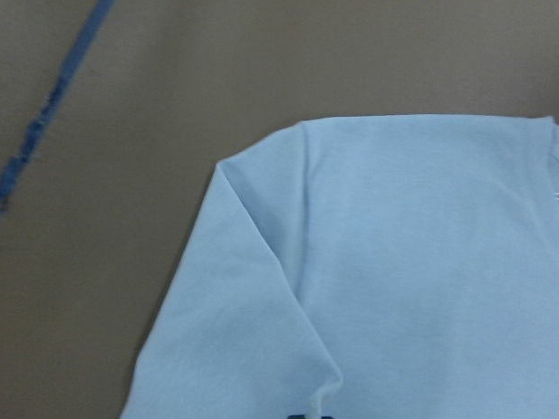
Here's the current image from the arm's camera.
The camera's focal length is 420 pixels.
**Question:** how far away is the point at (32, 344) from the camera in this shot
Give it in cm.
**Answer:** 21.0 cm

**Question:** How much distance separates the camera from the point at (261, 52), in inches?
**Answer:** 10.6 in

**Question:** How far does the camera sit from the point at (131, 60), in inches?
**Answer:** 10.2 in

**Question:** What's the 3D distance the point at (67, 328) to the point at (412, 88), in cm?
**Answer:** 24.5 cm

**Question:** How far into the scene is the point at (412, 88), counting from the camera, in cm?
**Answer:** 27.3 cm

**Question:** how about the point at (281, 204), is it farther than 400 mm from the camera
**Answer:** No

